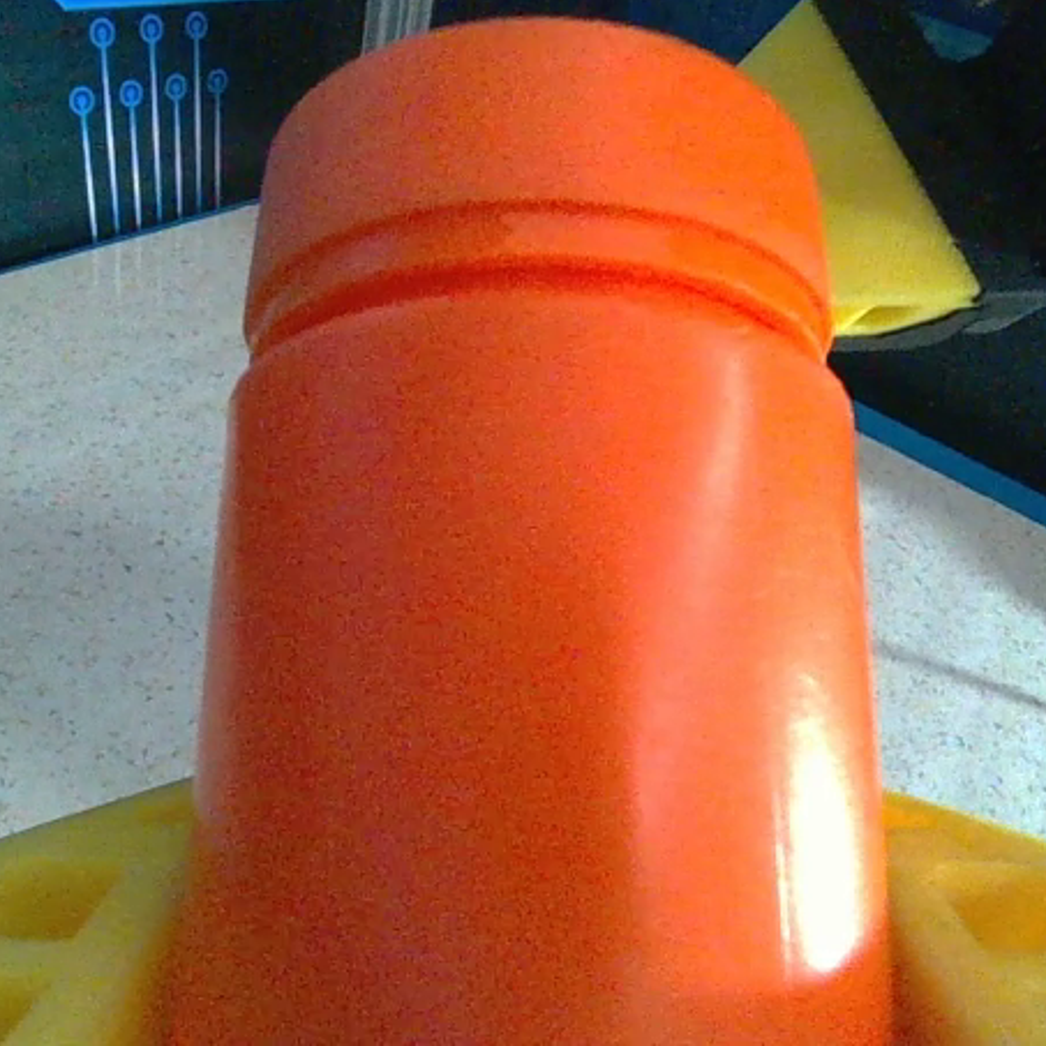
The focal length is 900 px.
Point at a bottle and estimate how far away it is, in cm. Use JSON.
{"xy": [536, 631], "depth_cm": 5.1}
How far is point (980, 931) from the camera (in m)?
0.065
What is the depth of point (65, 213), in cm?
59.6
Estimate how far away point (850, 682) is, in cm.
6.0
